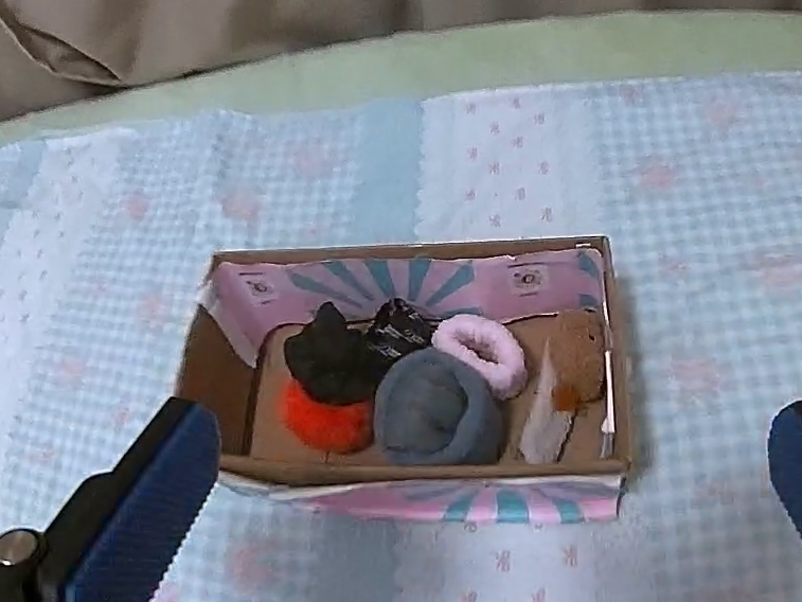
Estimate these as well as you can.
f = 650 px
[request] Toward the brown plush near (574, 341), how far does the box near (256, 299) need to go in each camera direction: left/right, up/down, forward/back? Use inches.
[reply] Right 10.3 inches, down 0.9 inches and back 1.9 inches
[request] Compared with 4 inches, is the box near (256, 299) narrower?
[reply] No
